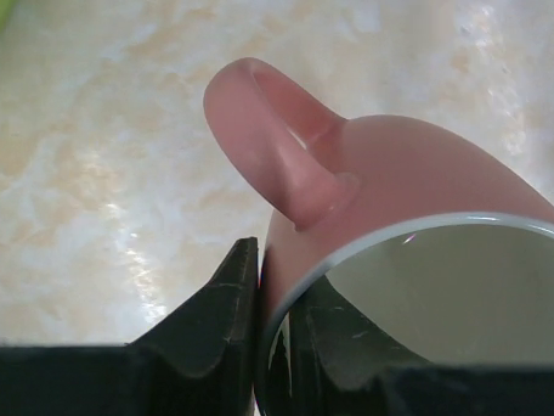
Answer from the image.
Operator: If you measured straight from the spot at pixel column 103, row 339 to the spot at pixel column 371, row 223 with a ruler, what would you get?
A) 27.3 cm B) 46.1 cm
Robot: A
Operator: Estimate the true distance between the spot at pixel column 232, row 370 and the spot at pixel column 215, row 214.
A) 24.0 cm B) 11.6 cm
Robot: A
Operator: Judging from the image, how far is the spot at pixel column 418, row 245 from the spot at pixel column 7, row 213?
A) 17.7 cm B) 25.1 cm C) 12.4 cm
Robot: B
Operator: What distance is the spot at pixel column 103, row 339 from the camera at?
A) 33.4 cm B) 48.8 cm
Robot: A
